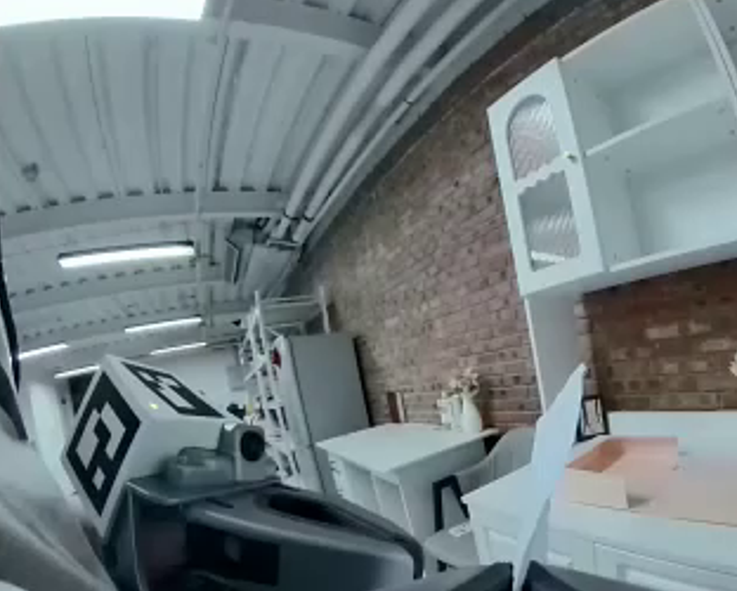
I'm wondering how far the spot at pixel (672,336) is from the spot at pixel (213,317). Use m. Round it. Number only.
5.5
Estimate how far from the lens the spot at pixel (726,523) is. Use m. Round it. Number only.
0.3
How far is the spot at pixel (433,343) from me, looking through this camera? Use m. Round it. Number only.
2.1
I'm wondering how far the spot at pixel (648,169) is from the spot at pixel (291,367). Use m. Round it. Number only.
2.6
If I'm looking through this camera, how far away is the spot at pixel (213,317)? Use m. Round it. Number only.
5.4
